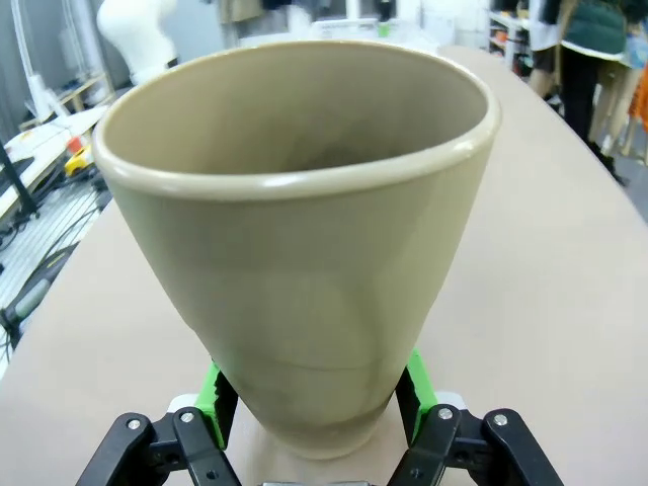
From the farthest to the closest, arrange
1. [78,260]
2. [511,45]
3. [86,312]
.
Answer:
[511,45]
[78,260]
[86,312]

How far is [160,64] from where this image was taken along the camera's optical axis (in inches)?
26.33

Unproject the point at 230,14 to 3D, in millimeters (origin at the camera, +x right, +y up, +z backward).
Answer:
(-963, 2425, -3023)

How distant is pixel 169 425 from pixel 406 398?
8.4 centimetres

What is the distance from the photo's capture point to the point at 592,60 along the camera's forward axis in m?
1.188

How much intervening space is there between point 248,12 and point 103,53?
2198mm

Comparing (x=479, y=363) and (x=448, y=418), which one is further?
(x=479, y=363)

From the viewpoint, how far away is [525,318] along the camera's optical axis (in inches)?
8.85

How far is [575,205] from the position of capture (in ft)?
0.993

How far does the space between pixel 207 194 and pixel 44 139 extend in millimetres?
1251

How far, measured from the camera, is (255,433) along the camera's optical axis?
0.625 ft

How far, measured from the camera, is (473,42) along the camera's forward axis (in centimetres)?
317.1

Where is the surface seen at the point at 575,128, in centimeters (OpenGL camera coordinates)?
(128.5, 66.8, -150.8)

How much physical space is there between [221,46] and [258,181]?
405.2 centimetres

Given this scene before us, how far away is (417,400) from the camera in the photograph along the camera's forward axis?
11.5cm

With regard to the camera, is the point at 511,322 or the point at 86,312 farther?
the point at 86,312

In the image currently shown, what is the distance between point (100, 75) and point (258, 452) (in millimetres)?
3490

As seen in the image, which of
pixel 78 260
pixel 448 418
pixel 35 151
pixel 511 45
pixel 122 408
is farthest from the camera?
pixel 511 45

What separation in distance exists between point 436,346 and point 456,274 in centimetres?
6.4

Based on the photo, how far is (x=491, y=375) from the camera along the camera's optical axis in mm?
201

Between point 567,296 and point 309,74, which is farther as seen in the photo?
point 567,296

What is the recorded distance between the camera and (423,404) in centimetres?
11.2

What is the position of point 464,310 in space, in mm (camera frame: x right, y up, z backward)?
(93, -36, -236)
